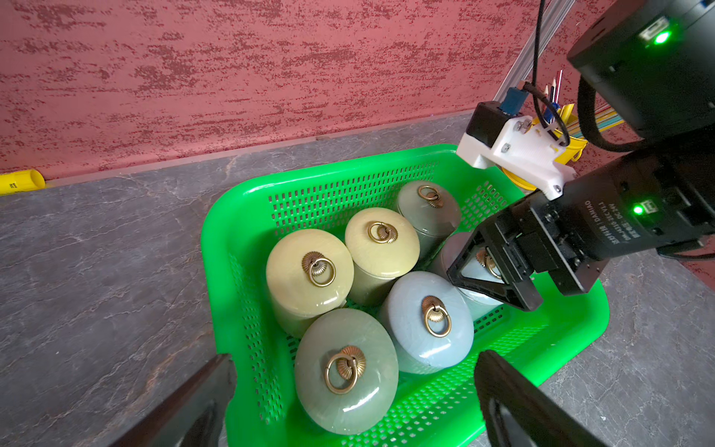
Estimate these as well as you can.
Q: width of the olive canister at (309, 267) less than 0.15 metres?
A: yes
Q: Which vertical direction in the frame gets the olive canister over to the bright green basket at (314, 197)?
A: up
